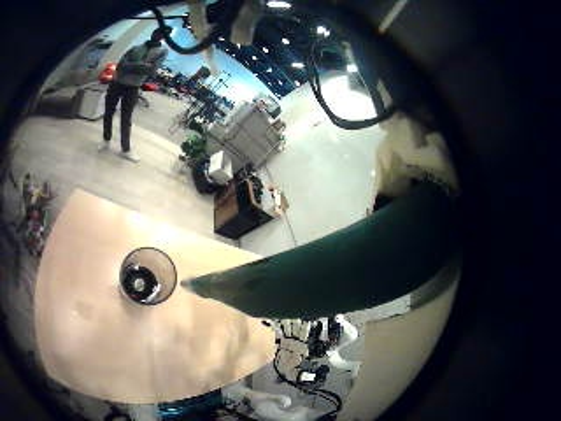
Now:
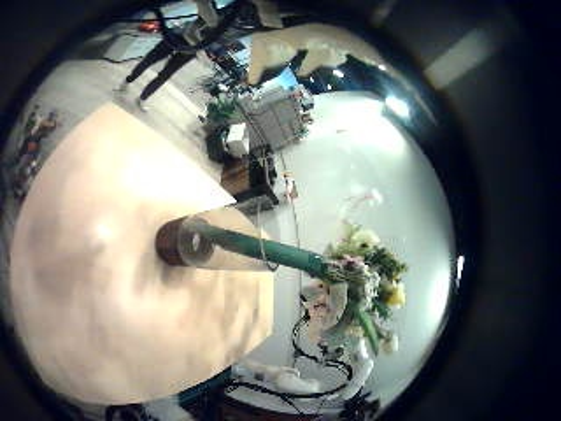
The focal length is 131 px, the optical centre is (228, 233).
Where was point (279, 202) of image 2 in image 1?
[272, 217]
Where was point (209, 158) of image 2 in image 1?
[198, 192]
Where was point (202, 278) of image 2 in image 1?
[163, 311]
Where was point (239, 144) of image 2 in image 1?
[220, 172]
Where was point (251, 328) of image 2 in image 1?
[239, 353]
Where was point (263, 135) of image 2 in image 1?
[244, 156]
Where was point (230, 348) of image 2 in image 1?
[208, 373]
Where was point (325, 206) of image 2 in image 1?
[318, 207]
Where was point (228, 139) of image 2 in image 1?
[210, 170]
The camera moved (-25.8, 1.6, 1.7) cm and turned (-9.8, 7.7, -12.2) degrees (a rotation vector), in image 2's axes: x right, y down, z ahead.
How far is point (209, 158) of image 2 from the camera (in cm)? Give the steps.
Same point in image 1: (198, 192)
Lens distortion: too large to triangulate
Depth by eye ≈ 174.3 cm
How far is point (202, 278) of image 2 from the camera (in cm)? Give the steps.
Same point in image 1: (163, 311)
Lens distortion: too large to triangulate
Depth by eye ≈ 38.2 cm
